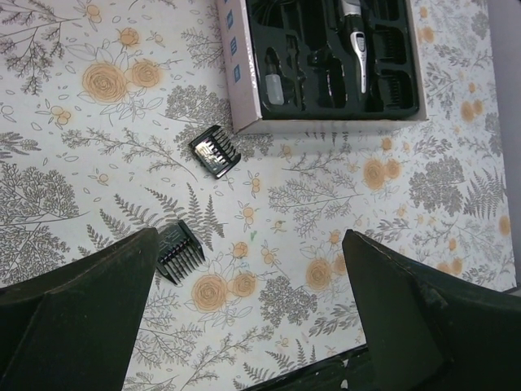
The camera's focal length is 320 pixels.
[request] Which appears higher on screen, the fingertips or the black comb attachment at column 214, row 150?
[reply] The black comb attachment at column 214, row 150.
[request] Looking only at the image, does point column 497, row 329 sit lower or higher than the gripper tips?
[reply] Lower.
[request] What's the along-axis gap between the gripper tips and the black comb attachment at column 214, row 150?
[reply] 18.0 cm.
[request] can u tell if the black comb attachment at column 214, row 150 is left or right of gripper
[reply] Left.
